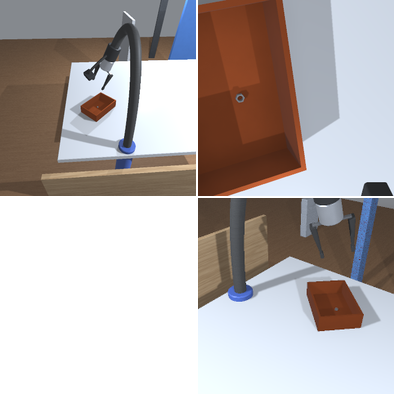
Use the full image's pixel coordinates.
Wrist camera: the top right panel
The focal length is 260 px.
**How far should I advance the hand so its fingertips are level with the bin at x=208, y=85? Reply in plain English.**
The approach-axis offset between the TCP and the bin at x=208, y=85 is 18.8cm.

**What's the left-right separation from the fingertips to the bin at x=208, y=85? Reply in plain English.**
To line the gripper up with the bin at x=208, y=85, it needs to move 7.4cm left.

